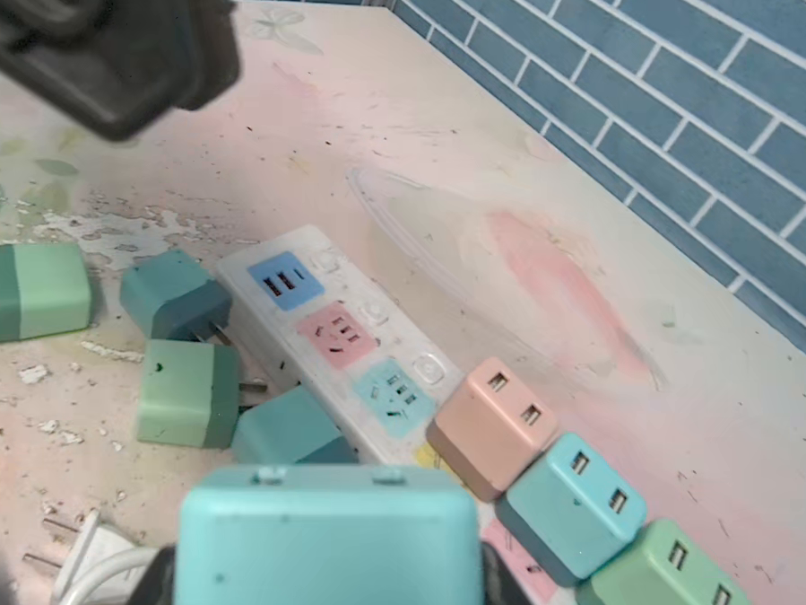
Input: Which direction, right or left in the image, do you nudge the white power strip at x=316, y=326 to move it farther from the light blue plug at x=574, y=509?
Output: left
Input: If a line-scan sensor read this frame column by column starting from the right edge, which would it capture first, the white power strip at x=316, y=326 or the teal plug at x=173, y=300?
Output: the white power strip
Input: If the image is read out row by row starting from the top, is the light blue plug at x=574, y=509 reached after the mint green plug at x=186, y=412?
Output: yes
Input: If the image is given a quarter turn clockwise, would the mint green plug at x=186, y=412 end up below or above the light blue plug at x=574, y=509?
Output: above
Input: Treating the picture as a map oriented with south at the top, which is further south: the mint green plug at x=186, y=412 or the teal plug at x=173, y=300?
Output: the teal plug
